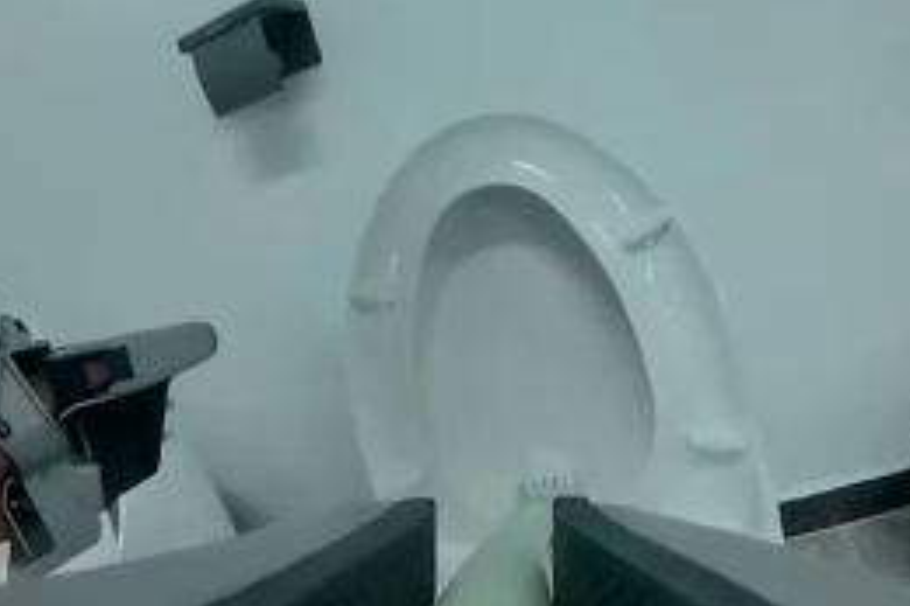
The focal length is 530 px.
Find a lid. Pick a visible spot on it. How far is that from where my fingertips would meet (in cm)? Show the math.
Where the fingertips would meet: pixel (461, 491), depth ~ 10.7 cm
Lid: pixel (519, 310), depth ~ 49.9 cm
Forward = object depth - fingertip depth = 49.9 - 10.7 = 39.2 cm
Right of the fingertips ~ 3.1 cm
Down from the fingertips ~ 1.1 cm
Straight-line distance = sqrt(forward**2 + right**2 + down**2) = sqrt(39.2**2 + 3.1**2 + 1.1**2) = 39.3 cm
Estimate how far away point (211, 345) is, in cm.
31.2
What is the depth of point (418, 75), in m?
0.730
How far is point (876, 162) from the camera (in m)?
0.642
